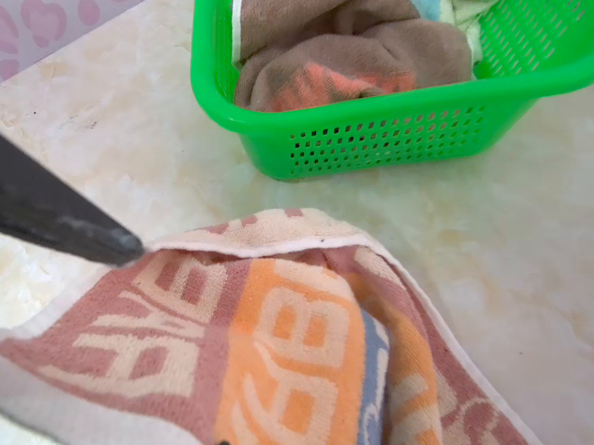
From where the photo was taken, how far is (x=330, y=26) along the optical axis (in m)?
0.31

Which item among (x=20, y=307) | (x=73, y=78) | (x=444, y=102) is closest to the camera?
(x=444, y=102)

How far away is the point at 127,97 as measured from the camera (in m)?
0.40

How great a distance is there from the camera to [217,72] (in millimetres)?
283

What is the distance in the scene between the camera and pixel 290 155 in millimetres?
290

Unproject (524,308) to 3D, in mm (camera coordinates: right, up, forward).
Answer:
(139, -53, 277)

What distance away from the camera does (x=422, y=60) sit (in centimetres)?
31.9

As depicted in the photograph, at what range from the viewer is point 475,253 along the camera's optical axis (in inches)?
11.69

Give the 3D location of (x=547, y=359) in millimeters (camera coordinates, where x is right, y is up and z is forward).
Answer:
(144, -78, 261)

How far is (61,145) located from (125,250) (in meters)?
0.38

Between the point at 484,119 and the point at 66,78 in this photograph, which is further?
the point at 66,78

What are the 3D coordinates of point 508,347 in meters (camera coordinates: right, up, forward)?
(0.125, -0.074, 0.264)

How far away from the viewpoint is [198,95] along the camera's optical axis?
9.93 inches

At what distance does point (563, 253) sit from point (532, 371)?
8.3 cm

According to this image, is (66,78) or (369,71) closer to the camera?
(369,71)

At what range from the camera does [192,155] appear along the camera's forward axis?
1.147 ft

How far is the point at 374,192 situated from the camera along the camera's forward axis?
1.066 ft

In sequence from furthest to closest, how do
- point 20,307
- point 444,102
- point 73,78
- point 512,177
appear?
point 73,78
point 512,177
point 20,307
point 444,102

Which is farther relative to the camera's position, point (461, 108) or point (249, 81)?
point (249, 81)

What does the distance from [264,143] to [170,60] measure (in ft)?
0.76

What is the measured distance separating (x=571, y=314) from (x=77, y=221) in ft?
0.99

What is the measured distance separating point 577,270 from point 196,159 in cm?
29.0

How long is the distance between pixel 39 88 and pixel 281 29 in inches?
13.08
